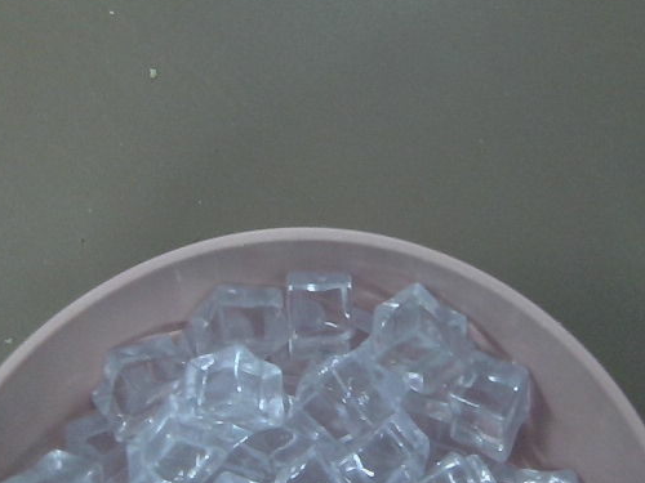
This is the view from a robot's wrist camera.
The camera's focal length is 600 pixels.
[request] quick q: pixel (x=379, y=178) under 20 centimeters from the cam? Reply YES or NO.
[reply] NO
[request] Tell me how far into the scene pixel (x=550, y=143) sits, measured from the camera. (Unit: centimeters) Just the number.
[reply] 25.8
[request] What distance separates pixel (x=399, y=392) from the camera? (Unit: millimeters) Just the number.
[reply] 171
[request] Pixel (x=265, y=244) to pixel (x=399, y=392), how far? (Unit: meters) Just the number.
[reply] 0.057
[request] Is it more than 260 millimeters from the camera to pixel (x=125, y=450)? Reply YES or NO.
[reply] NO
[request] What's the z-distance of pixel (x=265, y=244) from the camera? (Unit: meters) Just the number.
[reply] 0.167
